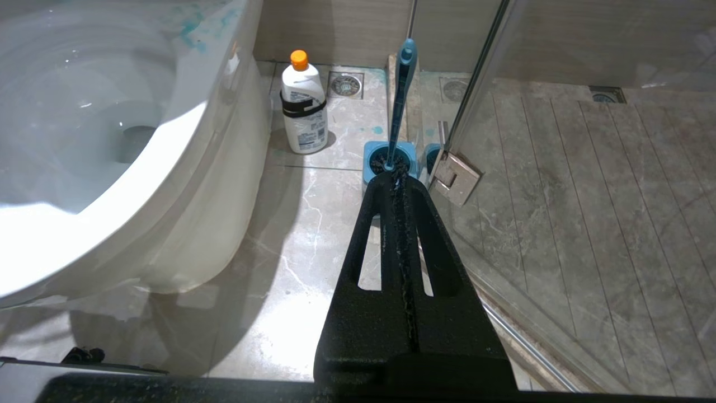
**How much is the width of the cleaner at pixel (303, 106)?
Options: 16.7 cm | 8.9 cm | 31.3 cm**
8.9 cm

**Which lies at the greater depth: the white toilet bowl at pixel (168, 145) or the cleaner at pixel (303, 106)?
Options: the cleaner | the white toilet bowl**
the cleaner

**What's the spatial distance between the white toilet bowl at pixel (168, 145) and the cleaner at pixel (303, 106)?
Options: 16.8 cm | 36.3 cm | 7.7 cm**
36.3 cm

